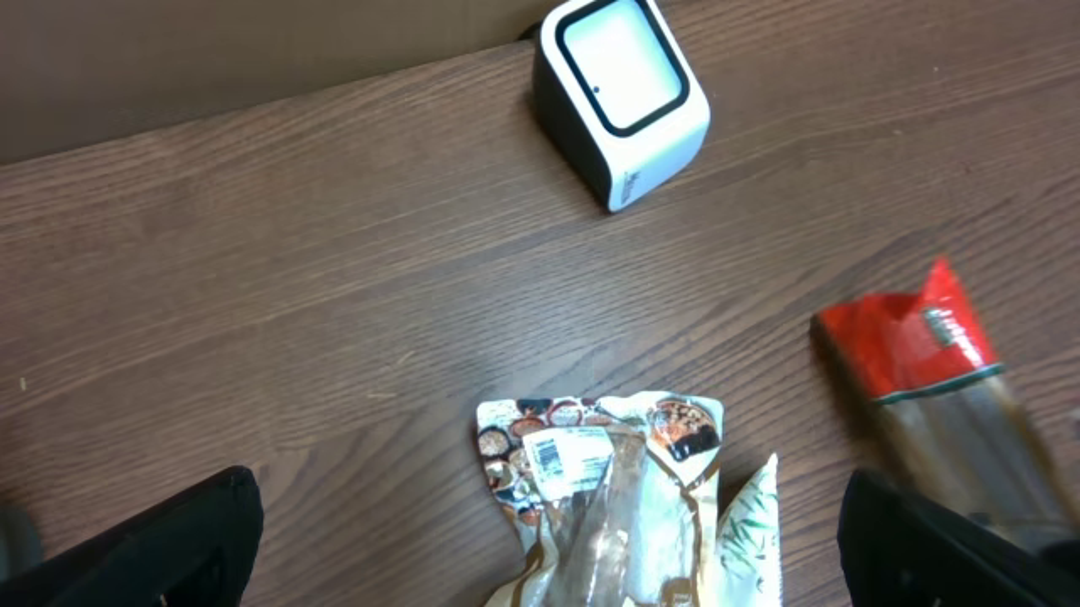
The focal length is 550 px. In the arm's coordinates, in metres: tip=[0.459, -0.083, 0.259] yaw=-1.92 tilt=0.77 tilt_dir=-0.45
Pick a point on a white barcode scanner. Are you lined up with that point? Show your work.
White barcode scanner: pixel (620, 102)
Going straight down, the gripper lands at: (497, 486)
Error right in the image ~ 0.069 m
Error up in the image ~ 0.235 m
Image right, in the arm's axes = (cos(yaw), sin(yaw)) = (cos(-1.92), sin(-1.92)) = (-0.342, -0.940)
Image up, in the arm's axes = (-sin(yaw), cos(yaw)) = (0.940, -0.342)
Move = error right * image right + error up * image up = 0.069 * (-0.342, -0.940) + 0.235 * (0.940, -0.342) = (0.197, -0.145) m
Target = tip + move = (0.459, -0.083) + (0.197, -0.145) = (0.656, -0.228) m
Distance to move = sqrt(0.197**2 + (-0.145)**2) = 0.245 m
Lined up (within 0.02 m)? 0.245 >= 0.02, so no
